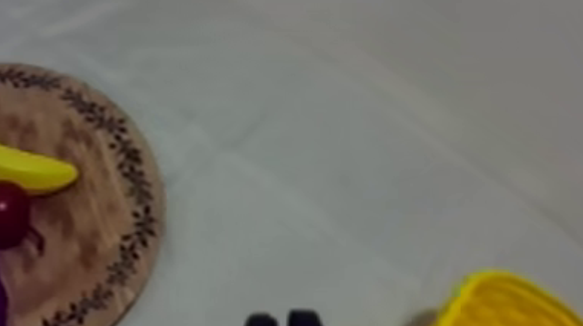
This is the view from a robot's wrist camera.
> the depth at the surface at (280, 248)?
Approximately 0.490 m
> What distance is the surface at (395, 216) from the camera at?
Approximately 0.548 m
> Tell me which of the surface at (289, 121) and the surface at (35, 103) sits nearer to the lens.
The surface at (35, 103)
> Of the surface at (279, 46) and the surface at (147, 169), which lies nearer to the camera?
The surface at (147, 169)
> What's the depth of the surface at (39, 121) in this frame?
Approximately 0.494 m
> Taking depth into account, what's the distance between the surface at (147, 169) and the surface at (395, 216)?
Approximately 0.229 m
